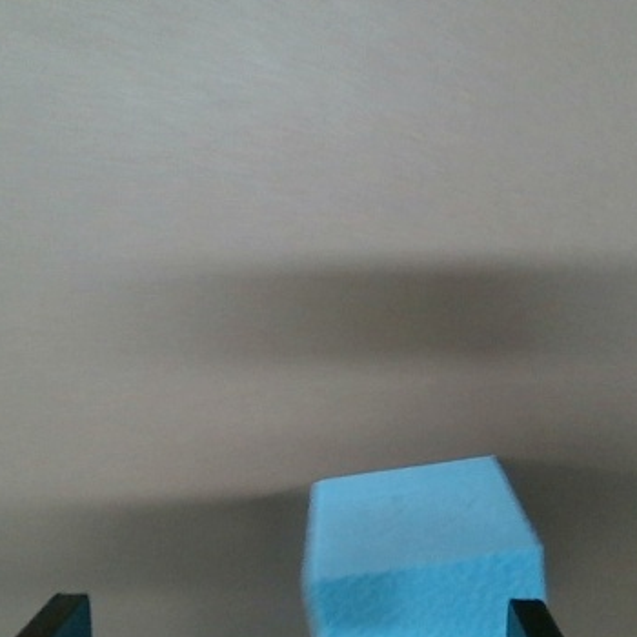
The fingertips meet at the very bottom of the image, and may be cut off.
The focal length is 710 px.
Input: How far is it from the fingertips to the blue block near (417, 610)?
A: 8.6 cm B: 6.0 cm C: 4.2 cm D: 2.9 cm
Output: D: 2.9 cm
